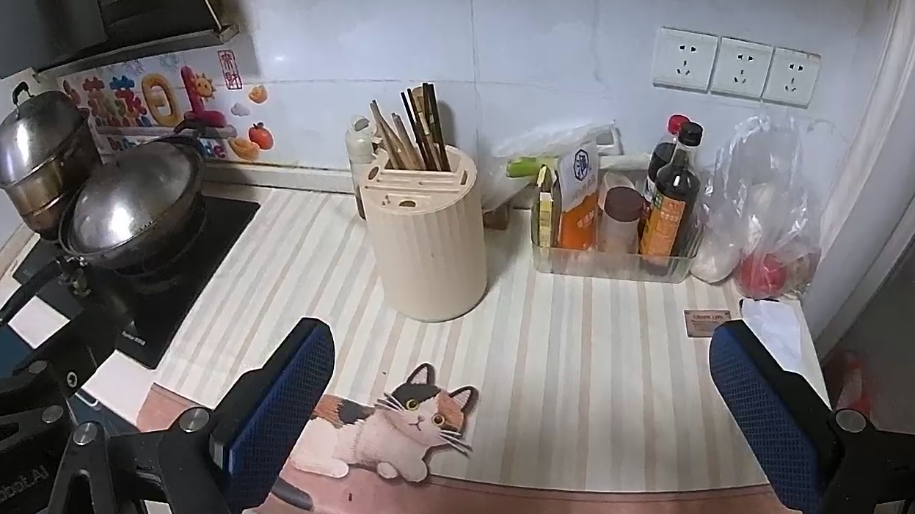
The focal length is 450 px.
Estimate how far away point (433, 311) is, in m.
0.57
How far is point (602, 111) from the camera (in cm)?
65.0
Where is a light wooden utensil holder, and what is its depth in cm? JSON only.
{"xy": [423, 219], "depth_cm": 47.7}
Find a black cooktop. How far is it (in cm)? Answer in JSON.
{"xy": [158, 305], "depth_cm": 55.4}
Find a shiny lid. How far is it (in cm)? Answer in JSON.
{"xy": [147, 180], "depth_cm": 57.6}
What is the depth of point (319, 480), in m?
0.40
